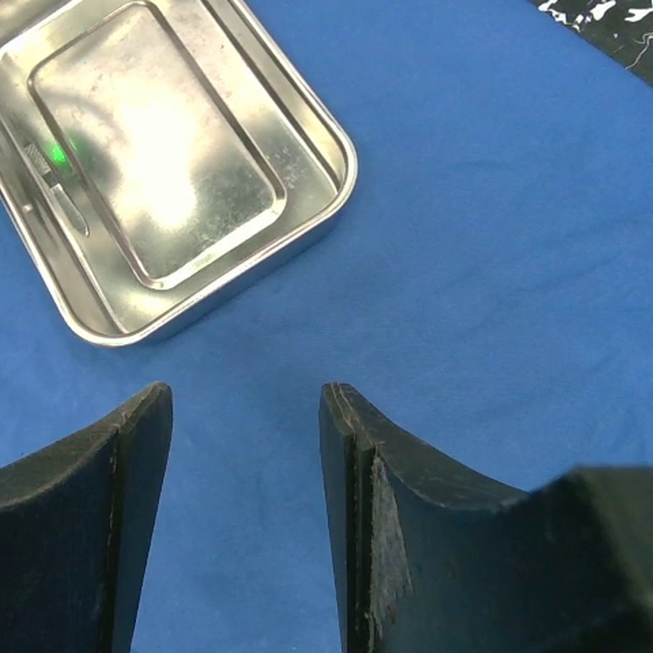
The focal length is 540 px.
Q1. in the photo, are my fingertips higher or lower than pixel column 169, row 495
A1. Higher.

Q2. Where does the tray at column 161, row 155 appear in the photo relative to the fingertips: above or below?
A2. Above.

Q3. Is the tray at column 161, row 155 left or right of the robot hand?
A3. Left.

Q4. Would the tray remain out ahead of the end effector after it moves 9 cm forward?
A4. Yep.

